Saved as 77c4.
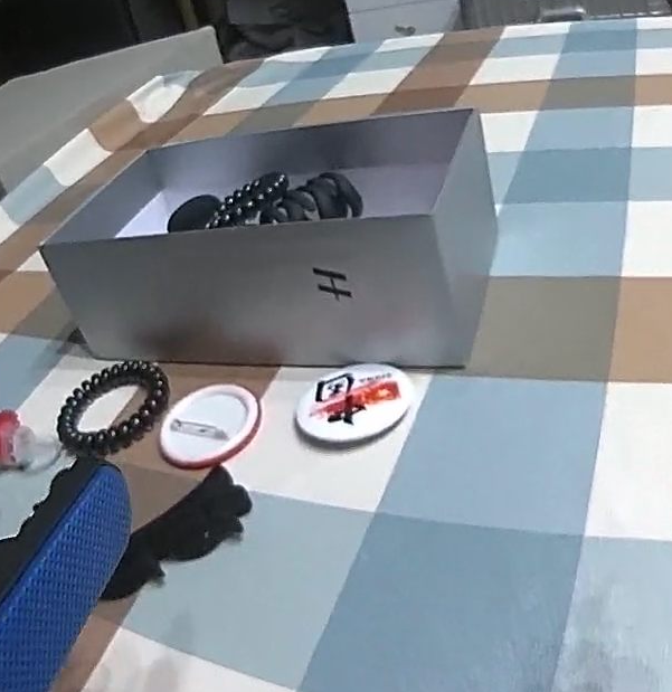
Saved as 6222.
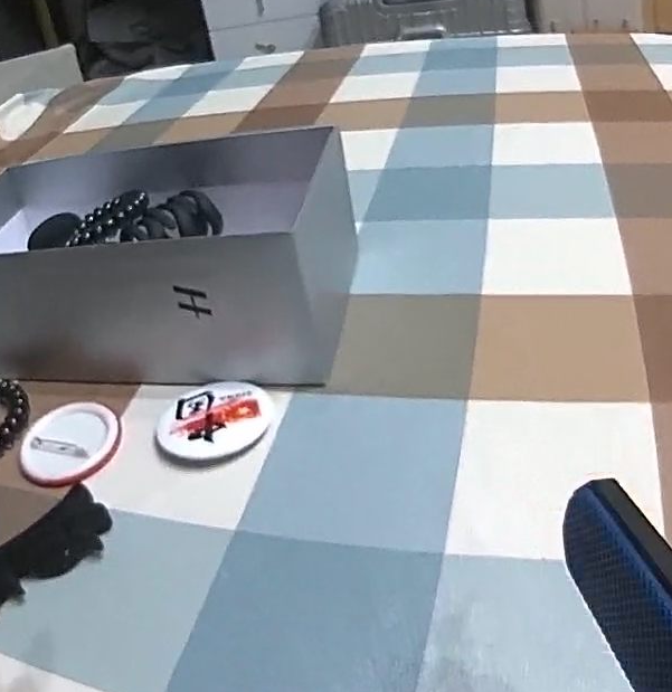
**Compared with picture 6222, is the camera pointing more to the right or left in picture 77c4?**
left

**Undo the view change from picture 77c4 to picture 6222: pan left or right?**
left

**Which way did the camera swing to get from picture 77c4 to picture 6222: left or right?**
right

